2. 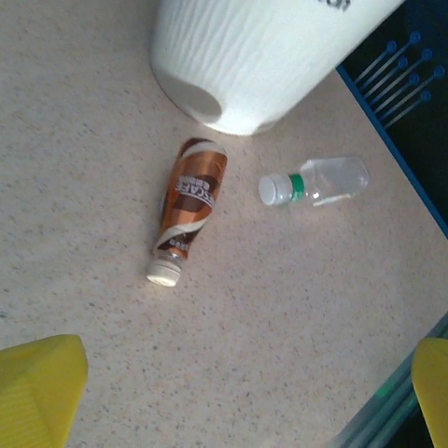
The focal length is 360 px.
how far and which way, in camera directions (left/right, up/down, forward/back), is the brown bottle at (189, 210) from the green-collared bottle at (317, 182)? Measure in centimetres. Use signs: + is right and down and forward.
(-15.5, 4.1, -9.9)
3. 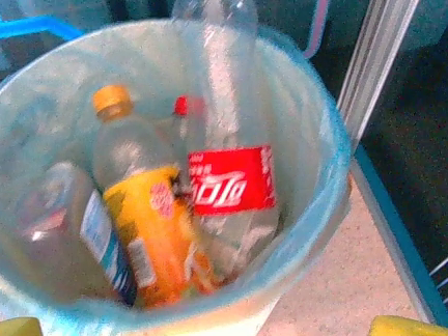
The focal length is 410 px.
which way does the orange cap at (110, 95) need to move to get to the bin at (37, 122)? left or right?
left
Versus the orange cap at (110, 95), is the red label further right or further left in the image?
right
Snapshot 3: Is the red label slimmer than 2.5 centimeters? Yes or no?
no
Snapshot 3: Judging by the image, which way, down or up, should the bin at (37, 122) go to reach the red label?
down
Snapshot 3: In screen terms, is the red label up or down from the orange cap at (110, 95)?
down
